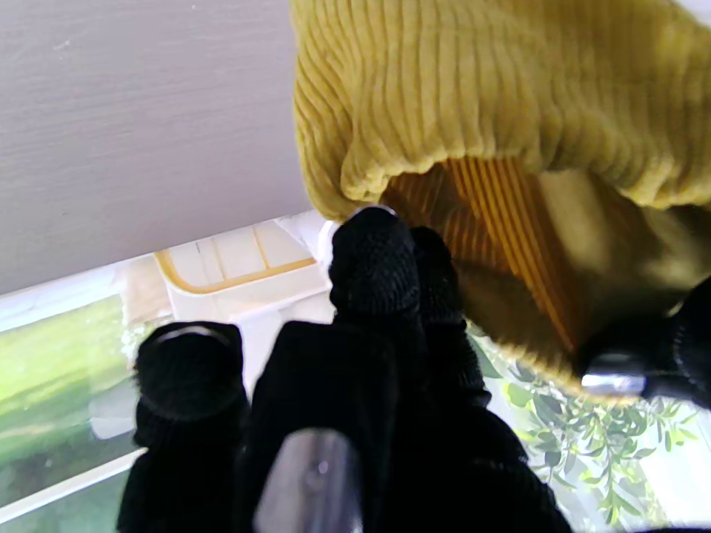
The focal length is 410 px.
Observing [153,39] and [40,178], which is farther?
[40,178]

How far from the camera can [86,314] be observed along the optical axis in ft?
1.453

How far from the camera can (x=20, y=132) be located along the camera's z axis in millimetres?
252

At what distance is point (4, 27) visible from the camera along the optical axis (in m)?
0.193

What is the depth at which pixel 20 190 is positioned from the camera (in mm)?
298

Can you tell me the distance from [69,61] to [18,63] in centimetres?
2.4

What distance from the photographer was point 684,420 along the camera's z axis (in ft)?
2.114

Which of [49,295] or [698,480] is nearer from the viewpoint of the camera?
[49,295]

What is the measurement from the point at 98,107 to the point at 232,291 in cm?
26.5

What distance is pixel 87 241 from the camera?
0.399 metres

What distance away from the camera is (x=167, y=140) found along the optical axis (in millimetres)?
314

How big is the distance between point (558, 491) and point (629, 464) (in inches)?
5.52

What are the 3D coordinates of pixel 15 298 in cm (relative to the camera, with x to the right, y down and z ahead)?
(-37.1, 3.5, 43.8)

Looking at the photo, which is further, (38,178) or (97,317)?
(97,317)

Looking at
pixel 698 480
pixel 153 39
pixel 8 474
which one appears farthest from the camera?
pixel 698 480

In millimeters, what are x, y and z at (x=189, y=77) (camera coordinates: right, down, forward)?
(-111, -126, 267)

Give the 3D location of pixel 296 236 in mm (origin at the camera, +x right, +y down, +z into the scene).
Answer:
(-78, -40, 540)

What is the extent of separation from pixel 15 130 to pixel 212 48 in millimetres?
134

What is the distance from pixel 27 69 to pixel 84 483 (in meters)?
0.355

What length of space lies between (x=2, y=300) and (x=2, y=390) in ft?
0.324

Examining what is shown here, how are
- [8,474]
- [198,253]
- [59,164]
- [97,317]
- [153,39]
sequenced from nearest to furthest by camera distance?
[153,39], [59,164], [8,474], [97,317], [198,253]

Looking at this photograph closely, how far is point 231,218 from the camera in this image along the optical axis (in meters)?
0.477

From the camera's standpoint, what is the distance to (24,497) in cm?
36.1
